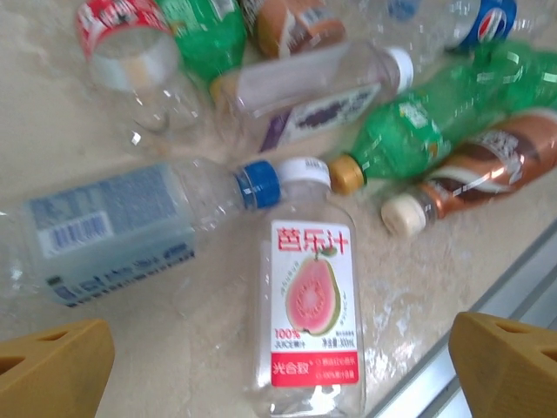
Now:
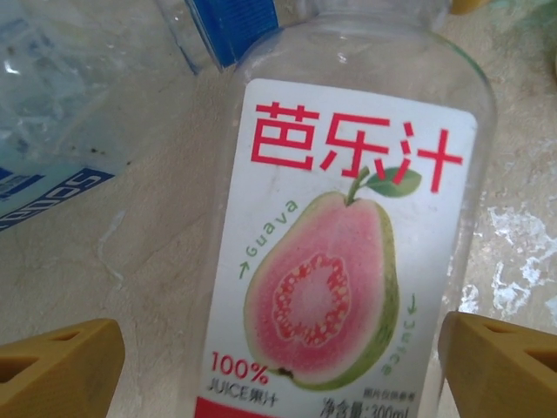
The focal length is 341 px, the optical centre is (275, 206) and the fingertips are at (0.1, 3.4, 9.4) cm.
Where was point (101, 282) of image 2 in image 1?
[172, 318]
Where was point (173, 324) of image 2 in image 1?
[213, 342]
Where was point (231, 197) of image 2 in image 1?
[273, 263]
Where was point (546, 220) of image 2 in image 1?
[390, 283]
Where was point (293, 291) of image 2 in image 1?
[303, 296]
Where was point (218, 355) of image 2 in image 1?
[277, 330]
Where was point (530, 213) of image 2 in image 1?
[382, 280]
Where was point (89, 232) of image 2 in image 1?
[168, 289]
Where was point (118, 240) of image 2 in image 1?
[185, 294]
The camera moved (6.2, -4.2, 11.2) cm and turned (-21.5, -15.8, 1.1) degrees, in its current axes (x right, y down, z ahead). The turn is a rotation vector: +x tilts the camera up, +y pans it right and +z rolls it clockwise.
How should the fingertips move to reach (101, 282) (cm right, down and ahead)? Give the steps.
Match in image 1: (172, 318)
Lens distortion: small
With the camera's turn undone = (172, 318) rotated by (21.5, 15.8, -1.1) degrees = (273, 185)
Disparity in x = 273 − 101 = 172 px
Pixels from centre = 273 − 275 = -2 px
Depth = (focal length × move right − pixels from centre × move ahead) / disparity = (341 × 6.2 − (-2) × 11.2) / 172 = (2114.2 − (-22.4)) / 172 = 2136.6 / 172 = 12.4 cm
Right of the camera = (x − centre x) × depth / focal length = (101 − 275) × 12.4 / 341 = -6.3 cm
Down from the camera = (y − centre y) × depth / focal length = (282 − 206) × 12.4 / 341 = 2.8 cm
Offset = (right, down, depth) − fingertips = (-6.3, 2.8, 12.4) − (0.1, 3.4, 9.4) = (-6.4, -0.6, 3.0) cm
Between the fingers? no
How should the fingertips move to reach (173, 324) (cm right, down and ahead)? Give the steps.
Match in image 1: (213, 342)
Lens distortion: small
With the camera's turn undone = (213, 342) rotated by (21.5, 15.8, -1.1) degrees = (311, 206)
Disparity in x = 311 − 173 = 138 px
Pixels from centre = 311 − 275 = 36 px
Depth = (focal length × move right − pixels from centre × move ahead) / disparity = (341 × 6.2 − 36 × 11.2) / 138 = (2114.2 − 403.2) / 138 = 1711 / 138 = 12.4 cm
Right of the camera = (x − centre x) × depth / focal length = (173 − 275) × 12.4 / 341 = -3.7 cm
Down from the camera = (y − centre y) × depth / focal length = (324 − 206) × 12.4 / 341 = 4.3 cm
Offset = (right, down, depth) − fingertips = (-3.7, 4.3, 12.4) − (0.1, 3.4, 9.4) = (-3.8, 0.9, 3.0) cm
Between the fingers? no
